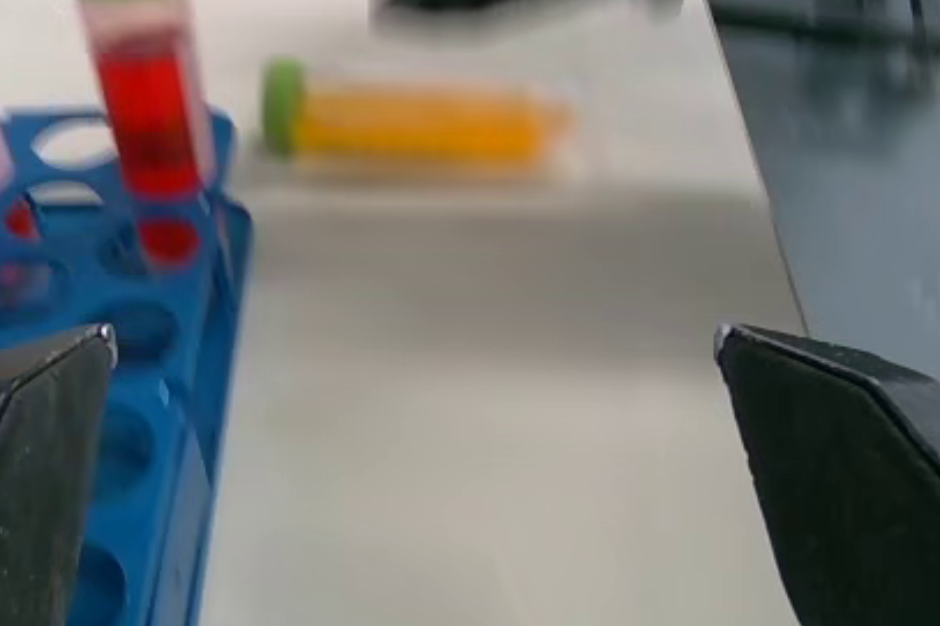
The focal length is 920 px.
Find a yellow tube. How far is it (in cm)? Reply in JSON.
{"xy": [403, 125], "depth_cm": 34.0}
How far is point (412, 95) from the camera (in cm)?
34.4
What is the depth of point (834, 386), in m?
0.080
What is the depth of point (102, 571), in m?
0.190
